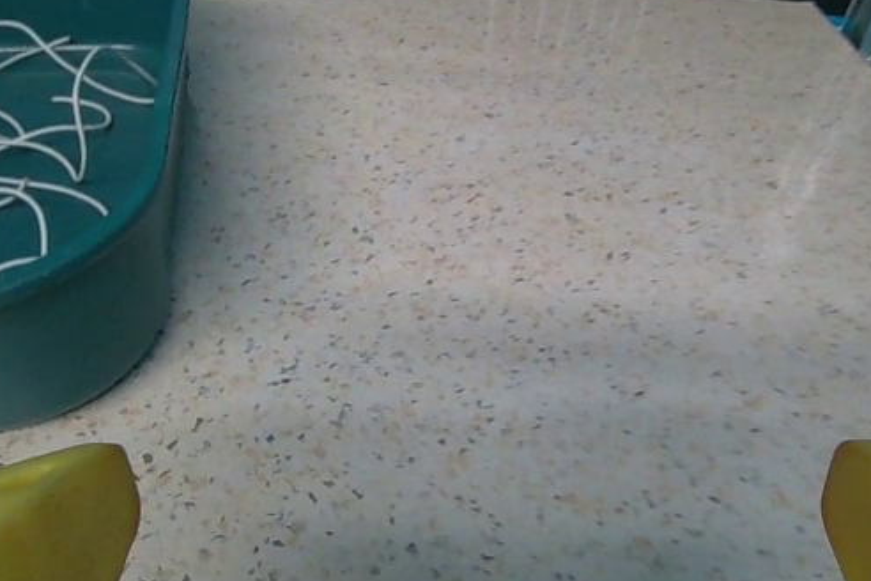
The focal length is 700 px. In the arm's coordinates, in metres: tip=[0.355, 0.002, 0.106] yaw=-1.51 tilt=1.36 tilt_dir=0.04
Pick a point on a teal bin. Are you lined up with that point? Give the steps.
Teal bin: pixel (7, 349)
Spot straight below the gripper: below the image
Gap right in the image ≈ -0.104 m
Gap up in the image ≈ 0.054 m
Image right, in the arm's axes = (cos(yaw), sin(yaw)) = (cos(-1.51), sin(-1.51)) = (0.061, -0.998)
Image up, in the arm's axes = (-sin(yaw), cos(yaw)) = (0.998, 0.061)
Move = gap right × image right + gap up × image up = -0.104 × (0.061, -0.998) + 0.054 × (0.998, 0.061) = (0.048, 0.107) m
Target = tip + move = (0.355, 0.002) + (0.048, 0.107) = (0.403, 0.109) m
Length of the move = √(0.048² + 0.107²) = 0.117 m
Lined up (within 0.02 m)? 0.117 ≥ 0.02, so no
